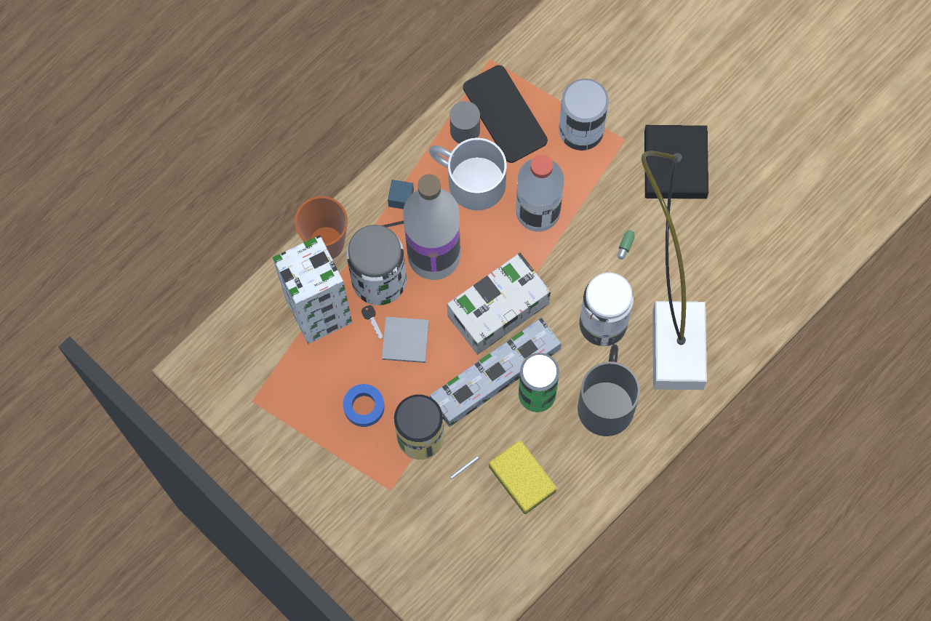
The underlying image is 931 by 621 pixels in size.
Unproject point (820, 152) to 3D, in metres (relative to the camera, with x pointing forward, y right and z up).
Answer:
(3.071, 0.516, 0.230)

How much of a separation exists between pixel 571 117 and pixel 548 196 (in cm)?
13.2

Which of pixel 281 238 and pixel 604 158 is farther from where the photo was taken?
pixel 281 238

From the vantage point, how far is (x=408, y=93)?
3925 millimetres

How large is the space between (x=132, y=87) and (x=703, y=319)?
1.436 m

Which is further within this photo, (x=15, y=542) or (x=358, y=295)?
(x=15, y=542)

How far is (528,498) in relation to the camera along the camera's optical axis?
290.7 cm

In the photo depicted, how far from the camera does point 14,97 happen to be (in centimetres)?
392.8

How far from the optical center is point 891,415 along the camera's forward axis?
12.303ft

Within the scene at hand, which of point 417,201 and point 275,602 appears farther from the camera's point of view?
point 275,602

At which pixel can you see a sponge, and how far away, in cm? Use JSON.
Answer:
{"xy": [522, 477], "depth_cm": 291.5}

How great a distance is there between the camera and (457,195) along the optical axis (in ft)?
9.922

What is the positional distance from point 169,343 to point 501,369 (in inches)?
40.56

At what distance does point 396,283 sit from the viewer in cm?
294.1

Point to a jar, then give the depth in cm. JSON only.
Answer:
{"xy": [606, 309], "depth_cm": 285.1}

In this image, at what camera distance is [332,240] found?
3035 millimetres

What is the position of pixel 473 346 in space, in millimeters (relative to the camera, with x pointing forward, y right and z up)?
(2970, 12, -51)

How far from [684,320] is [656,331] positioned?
0.050 metres

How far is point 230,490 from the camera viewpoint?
3.721m
